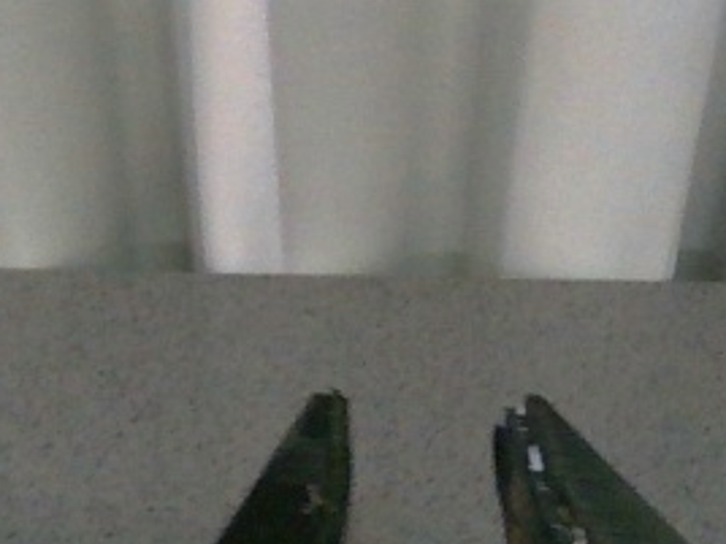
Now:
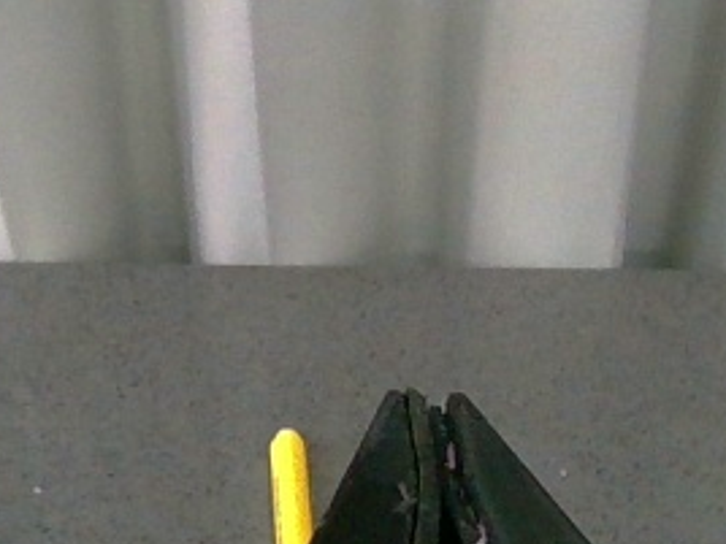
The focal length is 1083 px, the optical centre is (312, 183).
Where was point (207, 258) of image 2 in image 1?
[213, 266]
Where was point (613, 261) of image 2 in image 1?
[666, 273]
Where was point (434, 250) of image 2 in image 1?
[466, 260]
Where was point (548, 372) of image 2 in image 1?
[600, 407]
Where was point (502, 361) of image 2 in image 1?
[548, 394]
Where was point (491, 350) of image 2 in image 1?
[535, 380]
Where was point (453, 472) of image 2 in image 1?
on the gripper
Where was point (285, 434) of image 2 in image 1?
hidden
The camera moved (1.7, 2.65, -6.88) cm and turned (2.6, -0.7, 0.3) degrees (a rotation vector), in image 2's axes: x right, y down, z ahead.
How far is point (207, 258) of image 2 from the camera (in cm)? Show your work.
Match in image 1: (213, 266)
Lens distortion: small
Corrected for the turn = (213, 266) rotated by (-2.6, 0.7, -0.3) degrees = (226, 316)
Parallax in y = 316 - 258 = 58 px
Pixels from centre = 316 - 183 = 133 px
Depth = (focal length * move down - pixels from centre * move ahead) / parallax = (1083 * 2.65 - 133 * (-6.88)) / 58 = (2869.95 - (-915.04)) / 58 = 3784.99 / 58 = 65.3 cm
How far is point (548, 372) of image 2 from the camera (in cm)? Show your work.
Match in image 1: (600, 407)
Lens distortion: small
Corrected for the turn = (600, 407) rotated by (-2.6, 0.7, -0.3) degrees = (619, 458)
Parallax in y = 458 - 372 = 86 px
Pixels from centre = 458 - 183 = 275 px
Depth = (focal length * move down - pixels from centre * move ahead) / parallax = (1083 * 2.65 - 275 * (-6.88)) / 86 = (2869.95 - (-1892)) / 86 = 4761.95 / 86 = 55.4 cm
